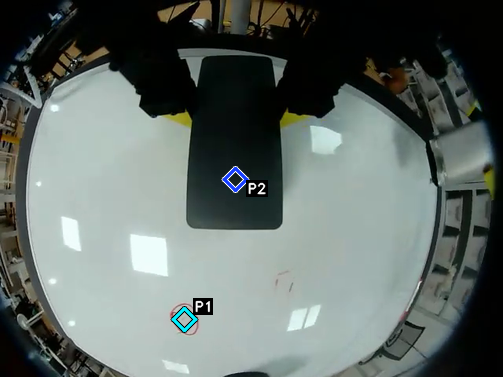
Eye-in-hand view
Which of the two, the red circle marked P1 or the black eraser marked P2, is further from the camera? The red circle
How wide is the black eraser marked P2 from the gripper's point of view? About 0.048 metres
